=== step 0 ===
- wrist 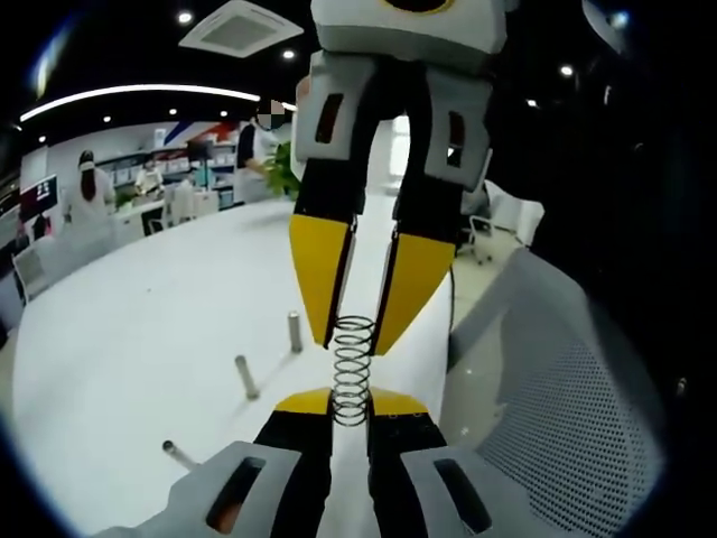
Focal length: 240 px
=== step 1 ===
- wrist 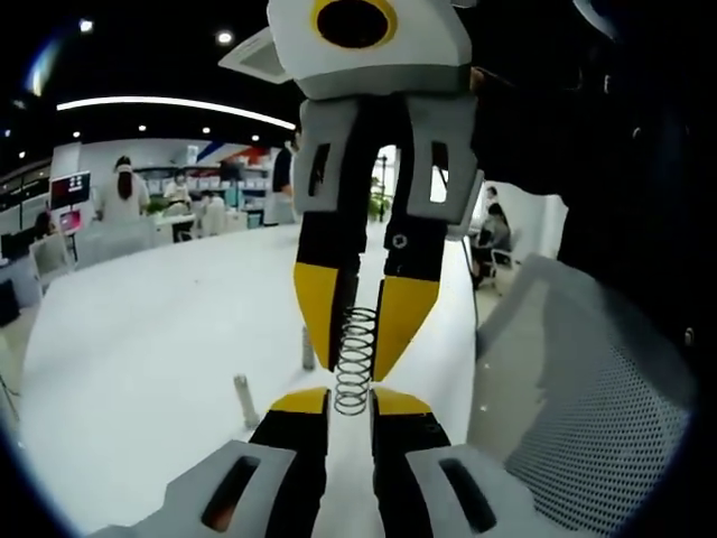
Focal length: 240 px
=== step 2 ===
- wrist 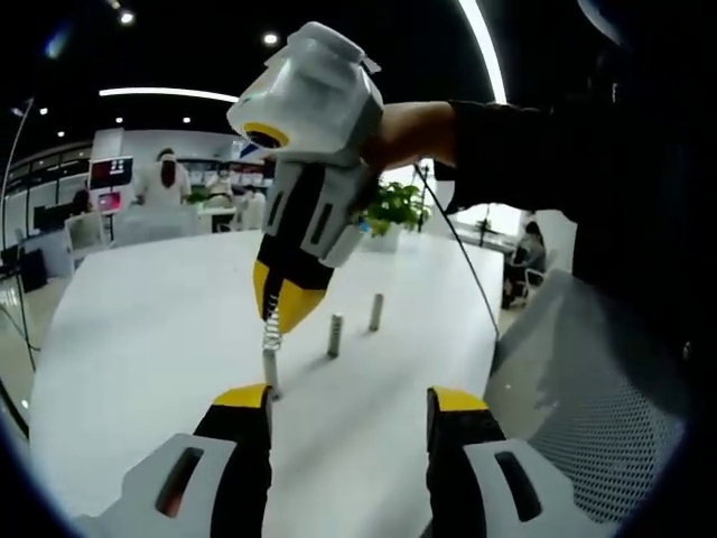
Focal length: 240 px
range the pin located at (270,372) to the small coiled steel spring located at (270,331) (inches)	2
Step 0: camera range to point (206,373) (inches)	9
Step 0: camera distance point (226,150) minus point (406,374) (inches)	146
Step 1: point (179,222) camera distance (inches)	90
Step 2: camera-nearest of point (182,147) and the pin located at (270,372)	pin located at (270,372)
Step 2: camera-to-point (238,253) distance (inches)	29
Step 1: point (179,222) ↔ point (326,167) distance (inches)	123
